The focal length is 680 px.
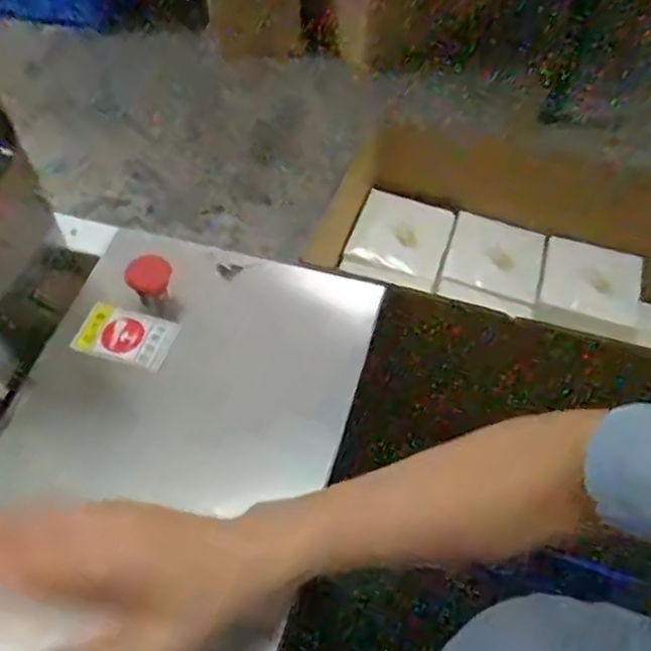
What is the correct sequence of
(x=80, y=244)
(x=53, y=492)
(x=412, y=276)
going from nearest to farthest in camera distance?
(x=53, y=492) → (x=80, y=244) → (x=412, y=276)

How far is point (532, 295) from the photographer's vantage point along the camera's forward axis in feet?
2.74

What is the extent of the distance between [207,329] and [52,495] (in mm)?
195

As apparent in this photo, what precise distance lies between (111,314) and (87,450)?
0.400 ft

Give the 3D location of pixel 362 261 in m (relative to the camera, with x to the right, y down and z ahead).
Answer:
(0.046, -0.080, 0.851)

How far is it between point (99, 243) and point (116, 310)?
95 millimetres

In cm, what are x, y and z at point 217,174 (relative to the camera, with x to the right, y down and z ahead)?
(-10.5, -14.6, 66.3)

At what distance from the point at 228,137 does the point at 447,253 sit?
336 millimetres

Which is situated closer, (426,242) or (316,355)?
(316,355)

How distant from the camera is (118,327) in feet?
1.92

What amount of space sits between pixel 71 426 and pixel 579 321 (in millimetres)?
579

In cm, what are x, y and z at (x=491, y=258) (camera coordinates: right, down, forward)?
(20.8, -8.4, 85.7)

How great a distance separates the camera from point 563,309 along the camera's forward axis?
2.695 ft

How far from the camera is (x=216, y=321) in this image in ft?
2.10

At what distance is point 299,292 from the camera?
0.64m

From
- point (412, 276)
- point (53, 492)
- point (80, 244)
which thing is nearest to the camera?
point (53, 492)

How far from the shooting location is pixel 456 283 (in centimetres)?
85.2

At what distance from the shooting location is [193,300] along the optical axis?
0.63 m

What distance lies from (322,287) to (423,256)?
24.9 centimetres

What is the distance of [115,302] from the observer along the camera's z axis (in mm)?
610

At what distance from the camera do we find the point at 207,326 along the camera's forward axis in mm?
639

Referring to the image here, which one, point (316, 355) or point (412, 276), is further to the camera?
point (412, 276)
